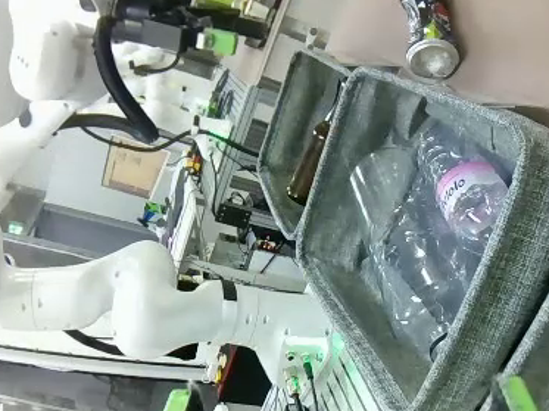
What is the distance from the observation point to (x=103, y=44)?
0.555 meters

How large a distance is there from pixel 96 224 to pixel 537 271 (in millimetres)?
5368

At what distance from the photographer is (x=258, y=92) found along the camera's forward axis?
222.1cm

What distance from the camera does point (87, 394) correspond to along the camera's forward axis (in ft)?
10.593

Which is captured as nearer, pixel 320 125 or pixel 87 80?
pixel 87 80

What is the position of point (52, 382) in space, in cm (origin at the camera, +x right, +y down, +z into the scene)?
(-148.6, 111.7, 317.6)

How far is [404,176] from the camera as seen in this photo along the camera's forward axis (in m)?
0.552

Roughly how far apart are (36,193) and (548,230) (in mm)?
5577

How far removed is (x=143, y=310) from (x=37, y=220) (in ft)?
15.449

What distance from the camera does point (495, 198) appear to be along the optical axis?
0.379 metres

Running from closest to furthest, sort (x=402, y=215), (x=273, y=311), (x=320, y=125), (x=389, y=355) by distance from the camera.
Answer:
(x=389, y=355) < (x=402, y=215) < (x=320, y=125) < (x=273, y=311)

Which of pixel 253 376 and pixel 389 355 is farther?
pixel 253 376

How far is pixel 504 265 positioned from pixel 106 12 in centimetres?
49.1

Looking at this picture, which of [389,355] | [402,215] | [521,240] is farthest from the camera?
[402,215]

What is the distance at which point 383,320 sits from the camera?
49.5 cm

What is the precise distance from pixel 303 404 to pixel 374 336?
0.547 metres

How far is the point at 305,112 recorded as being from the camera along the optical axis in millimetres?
863

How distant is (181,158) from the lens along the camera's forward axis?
286.3cm

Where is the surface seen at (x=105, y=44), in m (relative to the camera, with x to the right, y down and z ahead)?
(-0.189, -0.178, 0.556)

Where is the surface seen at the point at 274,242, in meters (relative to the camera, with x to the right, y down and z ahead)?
(-0.001, 0.175, 2.555)

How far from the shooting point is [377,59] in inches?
28.85

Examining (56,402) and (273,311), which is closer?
(273,311)

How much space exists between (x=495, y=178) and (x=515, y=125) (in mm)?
114
